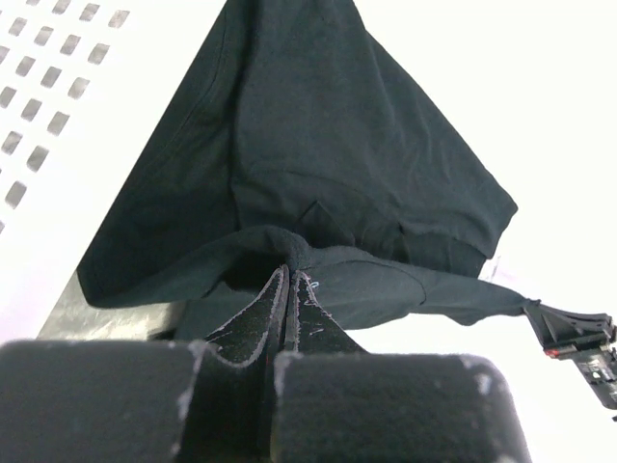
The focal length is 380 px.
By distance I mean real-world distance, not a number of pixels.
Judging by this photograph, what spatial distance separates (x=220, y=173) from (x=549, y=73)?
2.251 ft

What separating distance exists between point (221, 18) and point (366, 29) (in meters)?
0.141

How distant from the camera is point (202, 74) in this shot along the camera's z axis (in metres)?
0.205

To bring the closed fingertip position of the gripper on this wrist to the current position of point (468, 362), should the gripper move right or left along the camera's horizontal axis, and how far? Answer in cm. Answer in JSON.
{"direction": "right", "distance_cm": 2.0}

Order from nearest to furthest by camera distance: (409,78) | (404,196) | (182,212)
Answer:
(182,212) → (409,78) → (404,196)

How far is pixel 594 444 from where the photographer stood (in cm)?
76.4

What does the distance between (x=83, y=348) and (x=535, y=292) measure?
0.927m

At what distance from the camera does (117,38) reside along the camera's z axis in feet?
0.313

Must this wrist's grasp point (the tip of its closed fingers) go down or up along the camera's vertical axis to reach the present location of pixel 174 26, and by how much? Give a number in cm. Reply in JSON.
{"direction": "up", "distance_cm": 7.1}

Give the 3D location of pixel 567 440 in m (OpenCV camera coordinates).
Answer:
(0.551, 0.436, 0.790)

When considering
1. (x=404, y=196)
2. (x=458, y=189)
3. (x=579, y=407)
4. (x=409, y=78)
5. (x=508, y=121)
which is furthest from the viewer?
(x=579, y=407)

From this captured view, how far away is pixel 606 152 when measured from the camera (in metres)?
0.704

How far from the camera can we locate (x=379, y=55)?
12.17 inches

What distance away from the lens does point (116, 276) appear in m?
0.208

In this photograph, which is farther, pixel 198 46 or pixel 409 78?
pixel 409 78

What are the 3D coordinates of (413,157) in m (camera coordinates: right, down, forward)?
(0.113, -0.081, 0.401)

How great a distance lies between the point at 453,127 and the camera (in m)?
0.450

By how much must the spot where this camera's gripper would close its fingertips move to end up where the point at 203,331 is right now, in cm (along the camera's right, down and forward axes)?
(-6.5, 4.9, 11.0)

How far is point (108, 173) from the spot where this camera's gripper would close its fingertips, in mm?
78

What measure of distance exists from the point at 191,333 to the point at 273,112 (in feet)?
0.516

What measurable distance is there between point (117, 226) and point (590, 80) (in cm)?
87.5

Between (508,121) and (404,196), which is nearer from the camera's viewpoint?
(404,196)

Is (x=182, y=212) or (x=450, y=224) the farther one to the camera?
(x=450, y=224)

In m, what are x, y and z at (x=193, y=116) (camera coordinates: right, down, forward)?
(-0.063, -0.065, 0.209)

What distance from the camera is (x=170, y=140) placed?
0.205 m

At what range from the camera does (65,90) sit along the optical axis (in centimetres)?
9.6

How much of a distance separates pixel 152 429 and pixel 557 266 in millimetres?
910
